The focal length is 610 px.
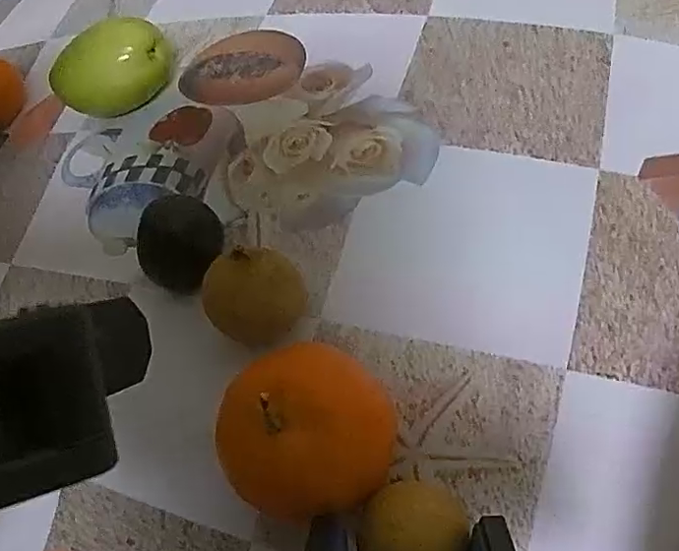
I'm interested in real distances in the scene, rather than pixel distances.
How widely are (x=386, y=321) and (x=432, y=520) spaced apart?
0.060 meters

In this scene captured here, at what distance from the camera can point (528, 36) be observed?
0.194 meters

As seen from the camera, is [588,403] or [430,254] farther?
[430,254]

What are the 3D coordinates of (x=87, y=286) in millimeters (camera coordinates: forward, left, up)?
(197, 87, -1)

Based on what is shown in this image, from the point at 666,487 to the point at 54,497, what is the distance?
0.174 meters

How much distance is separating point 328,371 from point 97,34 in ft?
0.552

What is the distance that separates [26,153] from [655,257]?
25.1 centimetres

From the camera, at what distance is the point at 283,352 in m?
0.131

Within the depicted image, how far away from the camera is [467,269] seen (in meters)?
0.161

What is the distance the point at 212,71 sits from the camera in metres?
0.228

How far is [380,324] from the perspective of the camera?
0.160 meters

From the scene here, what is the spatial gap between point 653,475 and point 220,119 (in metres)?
0.181

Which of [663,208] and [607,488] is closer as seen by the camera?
[607,488]

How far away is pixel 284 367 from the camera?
0.127m

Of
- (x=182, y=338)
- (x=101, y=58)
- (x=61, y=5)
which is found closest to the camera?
(x=182, y=338)

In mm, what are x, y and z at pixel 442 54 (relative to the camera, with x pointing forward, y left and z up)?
(200, -34, 78)

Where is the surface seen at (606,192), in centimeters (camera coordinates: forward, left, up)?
(16.0, -7.5, 2.6)

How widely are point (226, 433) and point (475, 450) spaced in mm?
60

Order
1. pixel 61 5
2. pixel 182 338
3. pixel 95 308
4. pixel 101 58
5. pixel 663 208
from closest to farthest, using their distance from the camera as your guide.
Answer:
pixel 95 308, pixel 663 208, pixel 182 338, pixel 101 58, pixel 61 5

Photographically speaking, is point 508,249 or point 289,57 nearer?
point 508,249

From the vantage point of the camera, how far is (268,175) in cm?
19.4

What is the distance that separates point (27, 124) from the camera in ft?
0.835

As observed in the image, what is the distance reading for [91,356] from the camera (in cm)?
6.5
